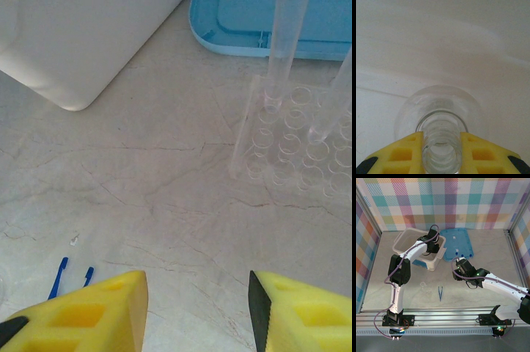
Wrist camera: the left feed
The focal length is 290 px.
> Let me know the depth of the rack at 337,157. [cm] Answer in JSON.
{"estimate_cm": 21.6}
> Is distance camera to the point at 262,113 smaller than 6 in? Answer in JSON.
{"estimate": false}
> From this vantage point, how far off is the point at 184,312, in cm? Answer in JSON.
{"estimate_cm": 21.8}
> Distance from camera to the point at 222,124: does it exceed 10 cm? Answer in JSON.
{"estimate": true}
